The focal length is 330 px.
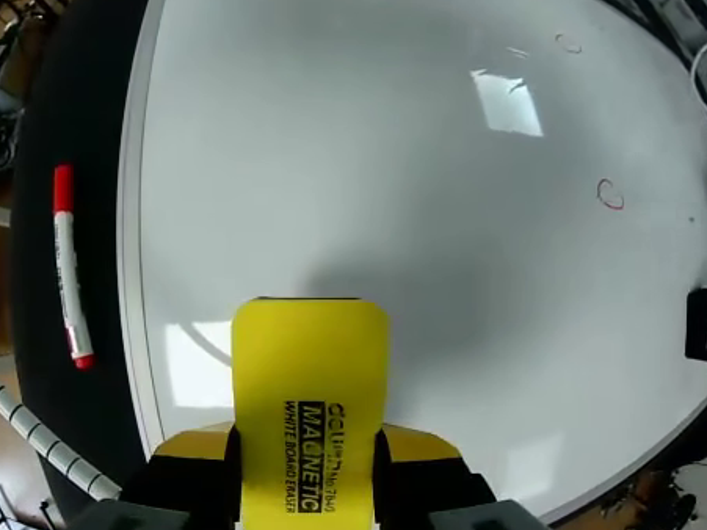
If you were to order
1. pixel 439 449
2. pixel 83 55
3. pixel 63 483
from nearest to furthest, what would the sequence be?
pixel 439 449 < pixel 63 483 < pixel 83 55

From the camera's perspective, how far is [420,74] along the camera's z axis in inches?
7.73

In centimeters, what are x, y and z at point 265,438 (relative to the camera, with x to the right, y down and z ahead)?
(-2.5, 5.1, 8.5)

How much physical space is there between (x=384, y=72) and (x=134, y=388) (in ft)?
0.84

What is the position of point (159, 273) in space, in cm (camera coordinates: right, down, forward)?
(-11.1, 0.4, 16.6)

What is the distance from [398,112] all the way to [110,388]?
0.26m

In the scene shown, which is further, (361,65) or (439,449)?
(361,65)

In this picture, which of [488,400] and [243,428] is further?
[488,400]

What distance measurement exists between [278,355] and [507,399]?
0.17m

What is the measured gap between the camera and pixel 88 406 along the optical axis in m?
0.16

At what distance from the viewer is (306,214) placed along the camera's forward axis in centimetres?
17.9

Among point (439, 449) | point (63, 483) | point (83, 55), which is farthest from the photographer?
point (83, 55)

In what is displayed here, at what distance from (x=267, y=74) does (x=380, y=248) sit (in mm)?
133

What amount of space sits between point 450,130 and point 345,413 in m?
0.18

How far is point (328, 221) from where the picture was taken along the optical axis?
180 millimetres

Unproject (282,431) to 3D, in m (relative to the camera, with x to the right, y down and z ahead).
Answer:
(-0.019, 0.048, 0.085)

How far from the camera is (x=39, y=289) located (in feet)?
0.52

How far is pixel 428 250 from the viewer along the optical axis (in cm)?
18.6

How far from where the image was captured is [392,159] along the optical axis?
0.19 metres

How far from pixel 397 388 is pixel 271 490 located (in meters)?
0.11

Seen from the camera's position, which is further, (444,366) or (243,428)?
(444,366)

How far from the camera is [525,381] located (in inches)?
7.39

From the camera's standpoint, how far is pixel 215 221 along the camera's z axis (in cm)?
17.3
